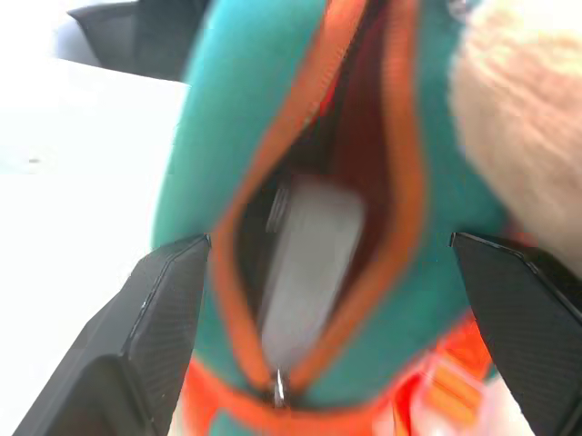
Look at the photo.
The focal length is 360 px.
What distance separates the white box at (309, 263) from pixel (105, 313) (centimeters)? Format: JSON

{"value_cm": 5.9}

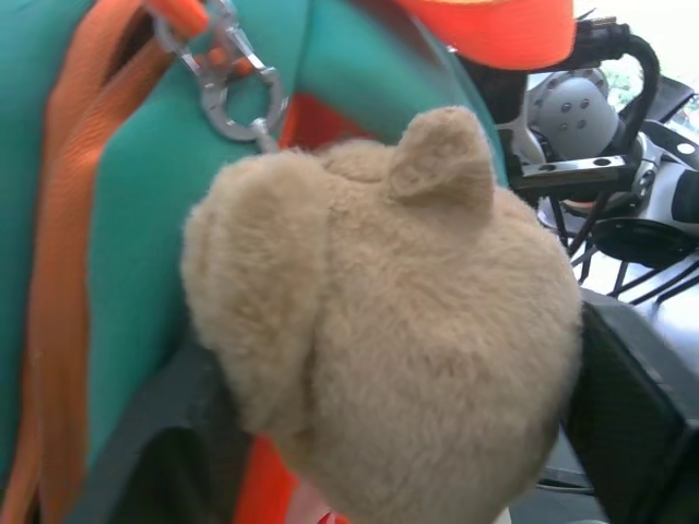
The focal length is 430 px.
What distance separates pixel (43, 54) from the plush toy at (382, 359) (centimeters)? Format: JSON

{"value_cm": 9.5}

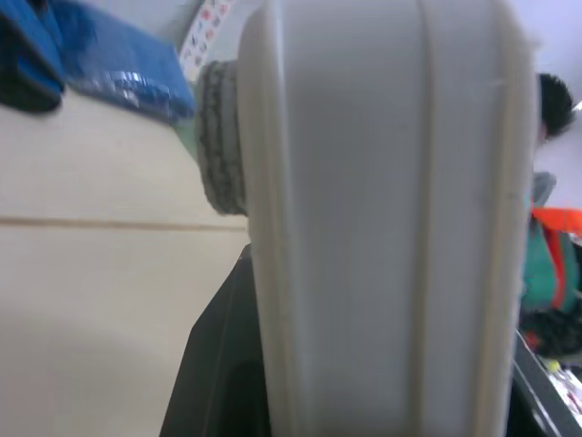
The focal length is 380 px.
What distance separates pixel (138, 104) from pixel (122, 108) (centimeters)? Format: JSON

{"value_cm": 2.9}

